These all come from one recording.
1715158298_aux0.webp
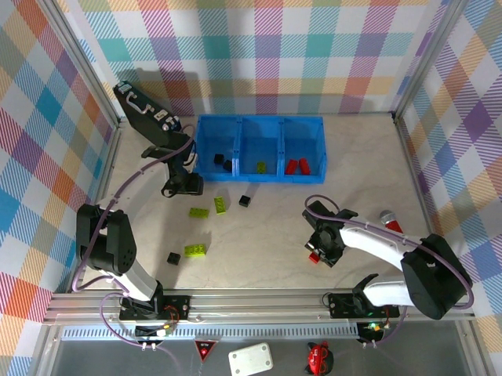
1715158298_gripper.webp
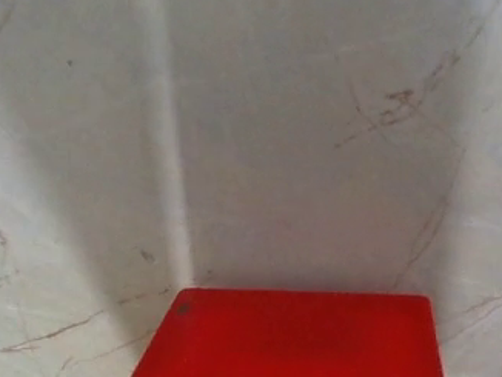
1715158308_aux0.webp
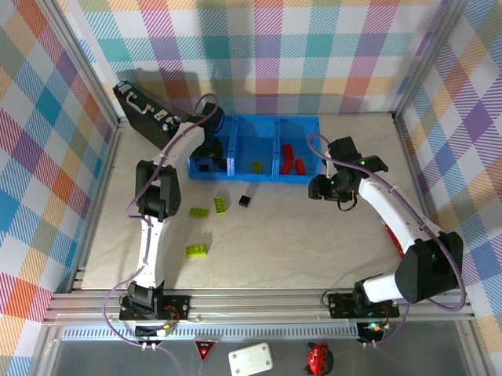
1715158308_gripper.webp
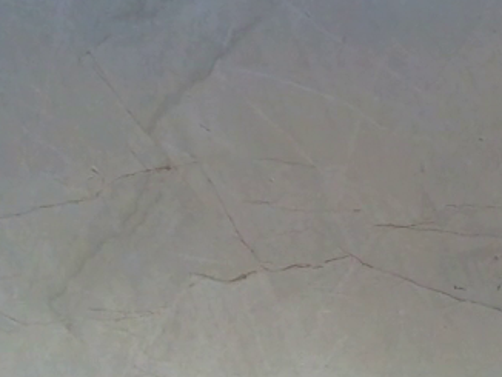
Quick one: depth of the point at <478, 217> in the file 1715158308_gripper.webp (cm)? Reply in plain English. Approximately 21.0cm.
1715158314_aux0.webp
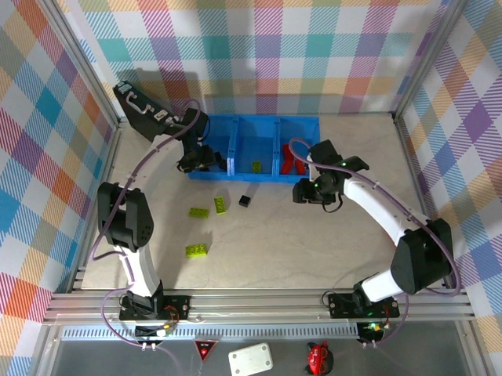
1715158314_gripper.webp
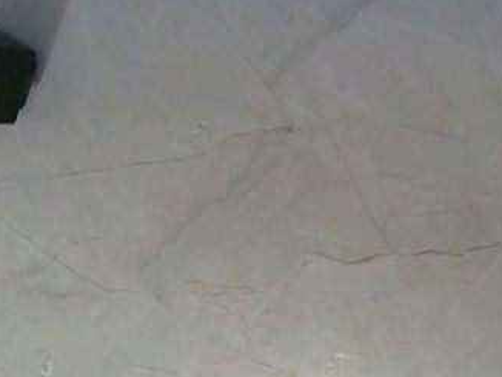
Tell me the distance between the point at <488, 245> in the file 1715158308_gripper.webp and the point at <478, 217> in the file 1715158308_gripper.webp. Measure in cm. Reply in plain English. About 1.1cm apart.
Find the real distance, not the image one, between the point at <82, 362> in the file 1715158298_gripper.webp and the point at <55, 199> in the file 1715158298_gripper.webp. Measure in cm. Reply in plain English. Around 2.6cm.
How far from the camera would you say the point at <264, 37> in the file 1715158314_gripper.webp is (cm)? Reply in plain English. It's 21.9cm away.
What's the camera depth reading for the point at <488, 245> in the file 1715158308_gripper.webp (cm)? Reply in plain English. Maybe 20.9cm.
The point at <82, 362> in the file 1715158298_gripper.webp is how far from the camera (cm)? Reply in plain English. The camera is 9.1cm from the point at <82, 362> in the file 1715158298_gripper.webp.
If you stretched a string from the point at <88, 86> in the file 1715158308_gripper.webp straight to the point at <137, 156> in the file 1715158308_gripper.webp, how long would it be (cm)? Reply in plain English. Somewhere around 3.6cm.
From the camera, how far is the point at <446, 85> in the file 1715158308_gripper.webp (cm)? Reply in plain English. I'd say 21.1cm.
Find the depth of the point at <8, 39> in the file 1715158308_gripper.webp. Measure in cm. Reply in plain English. Maybe 27.8cm.
